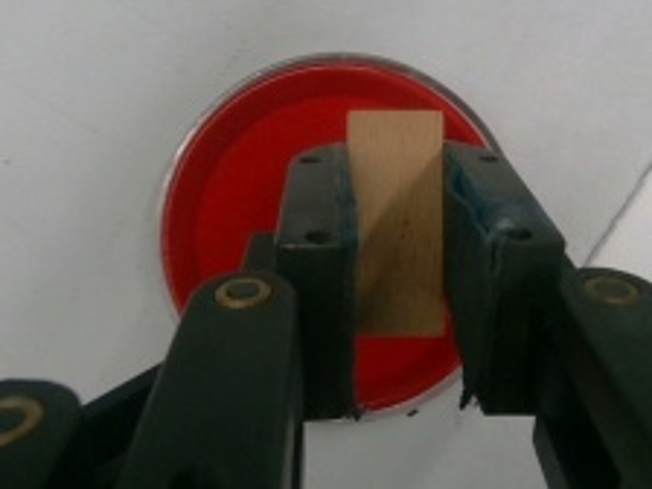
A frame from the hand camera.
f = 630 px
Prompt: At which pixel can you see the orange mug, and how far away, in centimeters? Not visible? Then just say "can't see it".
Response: can't see it

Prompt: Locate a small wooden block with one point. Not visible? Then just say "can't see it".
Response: (397, 222)

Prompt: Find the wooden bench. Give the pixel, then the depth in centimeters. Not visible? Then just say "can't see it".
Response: can't see it

